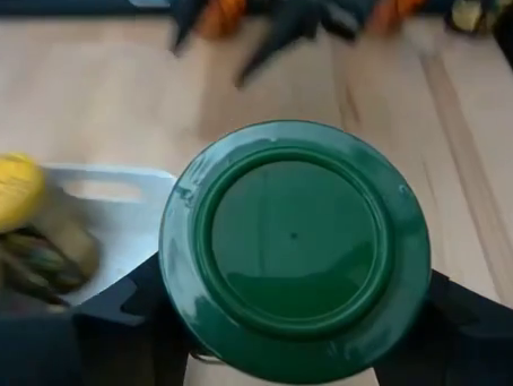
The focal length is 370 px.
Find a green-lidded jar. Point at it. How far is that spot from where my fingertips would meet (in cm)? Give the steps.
Where the fingertips would meet: at (263, 249), depth: about 11.0 cm
Green-lidded jar: at (295, 238), depth: about 6.5 cm
Forward = object depth - fingertip depth = 6.5 - 11.0 = -4.5 cm
Right of the fingertips: about 0.2 cm
Down from the fingertips: about -1.0 cm
Distance = sqrt(forward^2 + right^2 + down^2) = sqrt((-4.5)^2 + 0.2^2 + (-1.0)^2) = 4.6 cm
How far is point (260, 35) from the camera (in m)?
0.436
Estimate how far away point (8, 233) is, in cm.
19.6
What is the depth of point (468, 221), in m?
0.290
